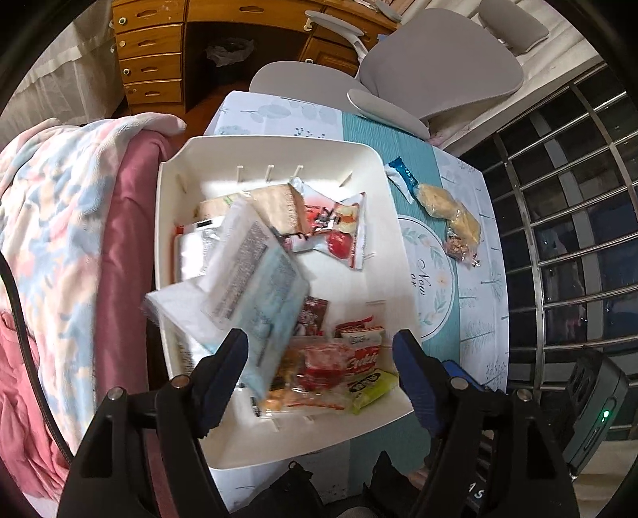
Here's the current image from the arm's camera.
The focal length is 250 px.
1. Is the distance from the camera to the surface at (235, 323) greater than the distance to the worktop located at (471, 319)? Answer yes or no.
No
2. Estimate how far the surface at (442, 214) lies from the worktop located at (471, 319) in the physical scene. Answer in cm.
22.1 centimeters
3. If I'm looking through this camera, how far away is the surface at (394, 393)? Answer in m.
0.279 meters
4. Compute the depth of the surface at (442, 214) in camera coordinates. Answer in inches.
15.6 inches
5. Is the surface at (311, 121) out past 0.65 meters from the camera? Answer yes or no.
No
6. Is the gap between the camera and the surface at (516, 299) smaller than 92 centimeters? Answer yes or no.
Yes
